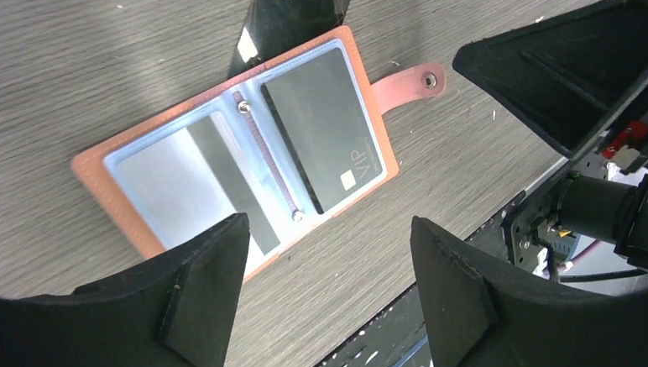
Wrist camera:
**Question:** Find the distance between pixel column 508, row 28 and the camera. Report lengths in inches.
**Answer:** Depth: 11.6 inches.

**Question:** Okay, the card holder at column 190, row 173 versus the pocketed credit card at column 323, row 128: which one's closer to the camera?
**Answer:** Looks like the card holder.

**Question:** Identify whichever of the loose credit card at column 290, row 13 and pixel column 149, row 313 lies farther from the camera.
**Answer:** The loose credit card at column 290, row 13 is further away.

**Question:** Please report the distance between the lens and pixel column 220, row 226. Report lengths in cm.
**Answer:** It's roughly 12.8 centimeters from the lens.

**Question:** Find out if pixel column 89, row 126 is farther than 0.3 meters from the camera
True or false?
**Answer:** False.

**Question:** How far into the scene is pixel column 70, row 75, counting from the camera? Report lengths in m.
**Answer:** The depth is 0.155 meters.

